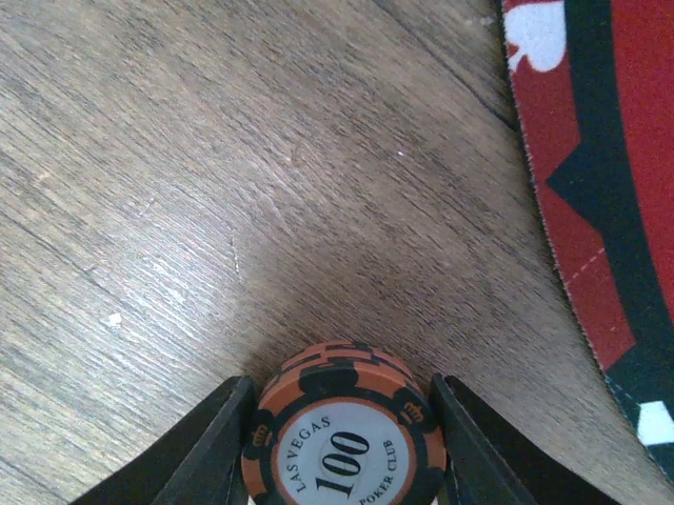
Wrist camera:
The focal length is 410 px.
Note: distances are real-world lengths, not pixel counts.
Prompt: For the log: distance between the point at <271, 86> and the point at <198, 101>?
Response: Estimated: 0.016 meters.

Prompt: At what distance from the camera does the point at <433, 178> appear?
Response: 0.090 meters or so.

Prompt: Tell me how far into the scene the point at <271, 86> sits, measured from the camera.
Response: The camera is 0.086 meters from the point at <271, 86>.

